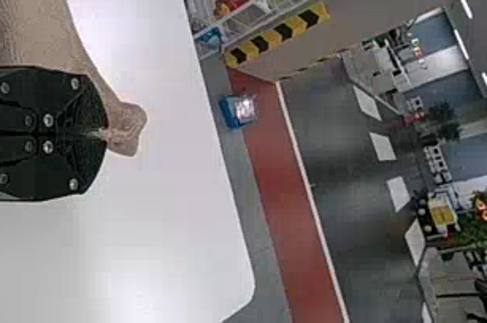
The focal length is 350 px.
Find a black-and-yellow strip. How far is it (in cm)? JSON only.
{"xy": [313, 16], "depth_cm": 221.7}
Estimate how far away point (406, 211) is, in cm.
662.4
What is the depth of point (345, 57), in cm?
662.1
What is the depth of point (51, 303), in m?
0.338
